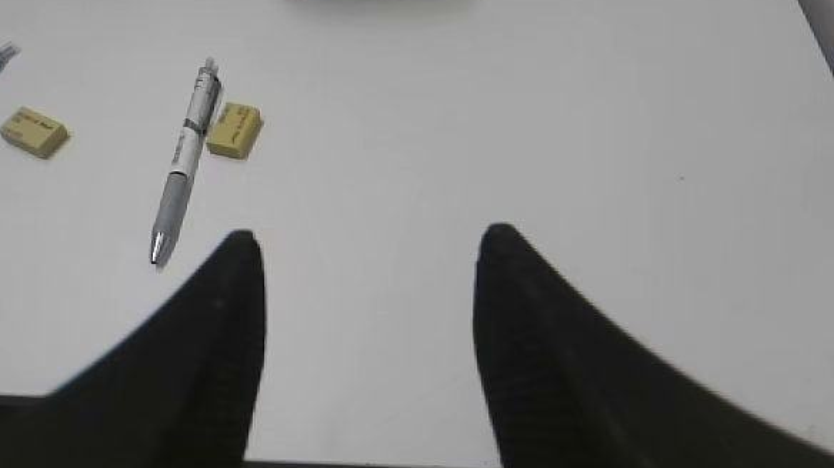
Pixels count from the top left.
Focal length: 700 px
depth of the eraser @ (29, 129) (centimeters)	40.9
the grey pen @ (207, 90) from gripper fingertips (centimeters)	33.0
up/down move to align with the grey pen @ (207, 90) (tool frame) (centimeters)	down 8.0
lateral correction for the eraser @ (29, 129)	left
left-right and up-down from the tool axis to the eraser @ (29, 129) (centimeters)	left 19.4 / down 9.3
